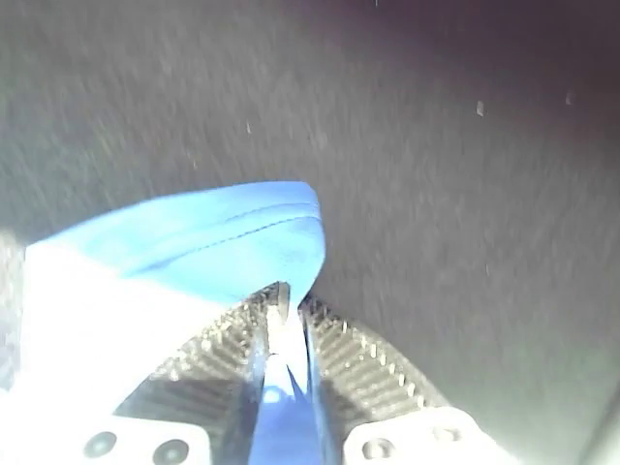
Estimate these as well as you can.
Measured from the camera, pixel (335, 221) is 17.2 cm away.
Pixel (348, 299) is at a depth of 17.2 cm.
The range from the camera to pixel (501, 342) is 17.6 cm.
